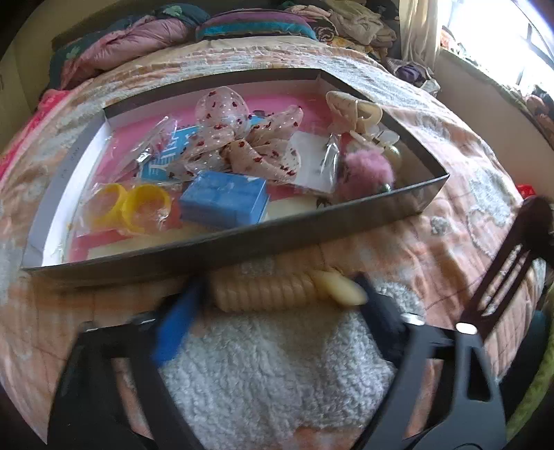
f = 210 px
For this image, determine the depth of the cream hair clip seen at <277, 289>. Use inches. 4.0 in.
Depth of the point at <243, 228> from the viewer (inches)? 3.3 in.
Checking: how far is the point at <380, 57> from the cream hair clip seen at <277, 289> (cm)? 185.8 cm.
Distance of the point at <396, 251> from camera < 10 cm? No.
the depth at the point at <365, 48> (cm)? 111.5 cm.
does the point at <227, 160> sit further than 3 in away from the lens Yes.
